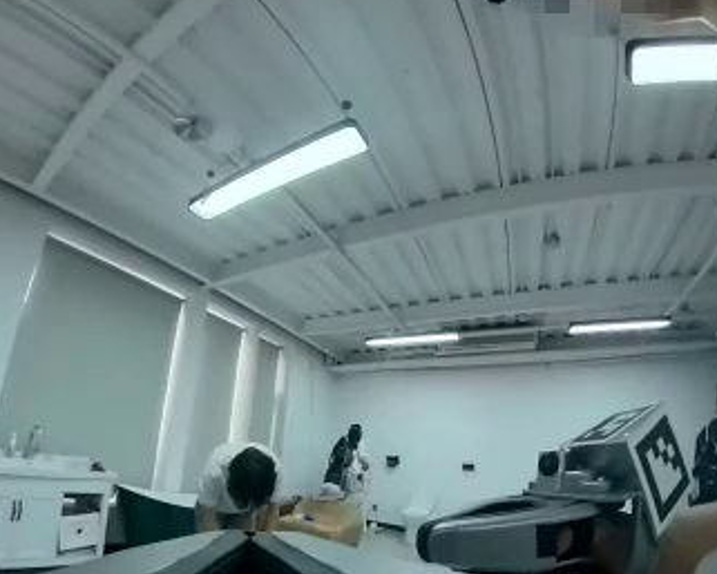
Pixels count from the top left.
Query: What's the depth to the point at (21, 289)? [m] Reply in plain English.
Result: 1.69 m.
Query: Give an estimate of the distance between the point at (300, 164) and the point at (208, 199). [m] Reply in plain English.
Result: About 0.65 m, straight-line.
Query: Tell me which of the point at (508, 385) and the point at (492, 193) is more distant from the lens. Reply in plain English.
Result: The point at (508, 385) is the more distant one.
Query: How far into the scene is the point at (208, 199), counting from the camera? [m] Reply in plain English.
Result: 1.98 m or so.
